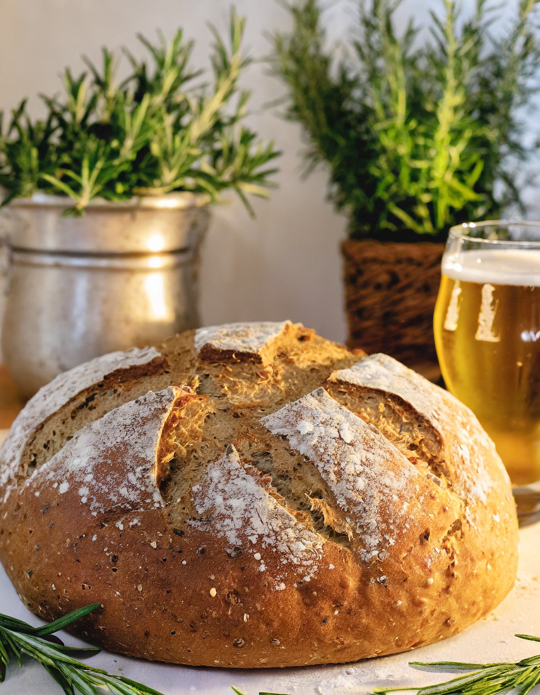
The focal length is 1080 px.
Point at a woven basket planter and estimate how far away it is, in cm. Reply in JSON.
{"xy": [393, 299], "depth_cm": 80.3}
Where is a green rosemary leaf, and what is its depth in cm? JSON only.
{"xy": [65, 620], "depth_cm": 45.4}
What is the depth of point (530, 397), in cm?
61.0
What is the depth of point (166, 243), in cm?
73.4
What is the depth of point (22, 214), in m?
0.710
